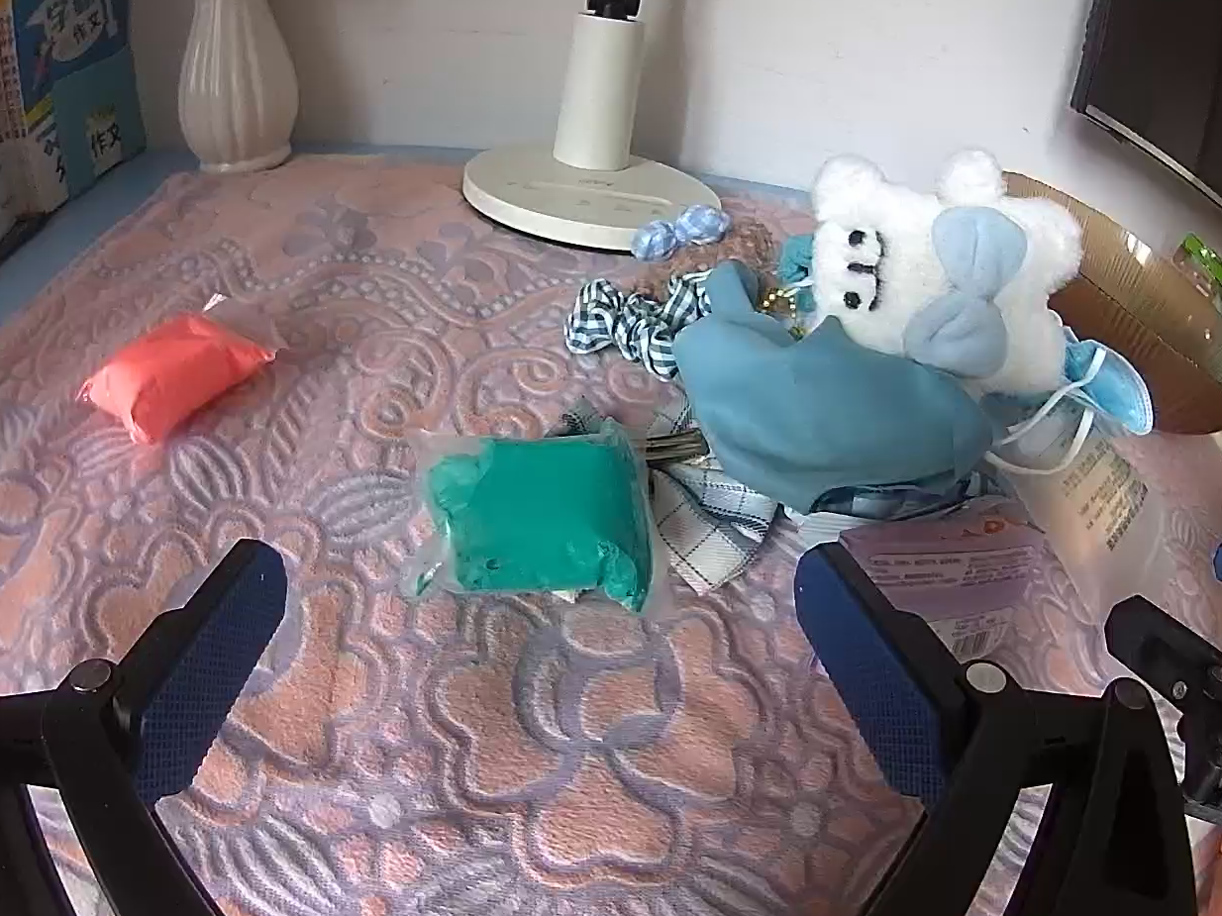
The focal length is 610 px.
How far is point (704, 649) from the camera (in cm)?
14.7
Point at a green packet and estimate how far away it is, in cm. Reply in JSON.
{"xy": [545, 515], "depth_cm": 13.8}
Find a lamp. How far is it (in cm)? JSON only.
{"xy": [578, 193], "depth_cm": 33.3}
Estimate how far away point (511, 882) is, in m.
0.097
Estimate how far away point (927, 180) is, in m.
0.443
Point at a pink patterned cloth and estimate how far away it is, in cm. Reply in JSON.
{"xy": [441, 792], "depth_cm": 11.2}
